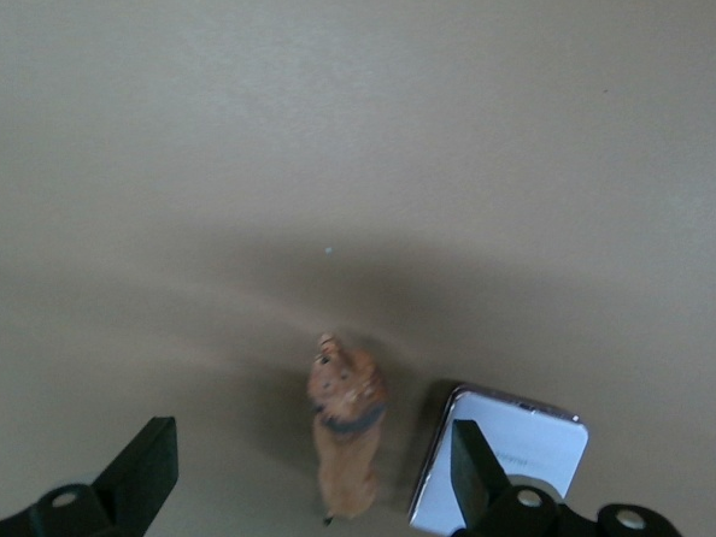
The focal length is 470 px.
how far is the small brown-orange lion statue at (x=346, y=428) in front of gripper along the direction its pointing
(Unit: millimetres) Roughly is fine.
Roughly 17 millimetres.
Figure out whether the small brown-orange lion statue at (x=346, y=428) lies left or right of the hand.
I'm going with right.
